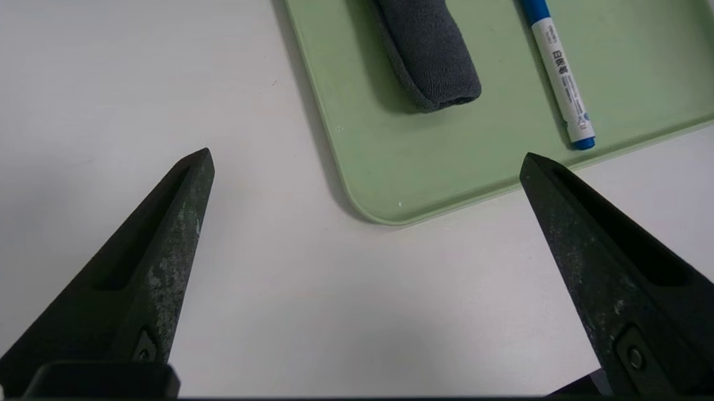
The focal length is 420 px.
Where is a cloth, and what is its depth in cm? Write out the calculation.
Location: (417, 26)
Endpoints: (382, 35), (448, 10)
Apparent size = sqrt((448 - 382)^2 + (35 - 10)^2) = 71 px
True size ≈ 4.6 cm
Depth = focal length * true size / apparent size = 420 * 4.6 / 71 = 27.2 cm
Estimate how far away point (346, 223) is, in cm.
27.5
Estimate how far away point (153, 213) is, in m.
0.095
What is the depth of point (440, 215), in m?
0.290
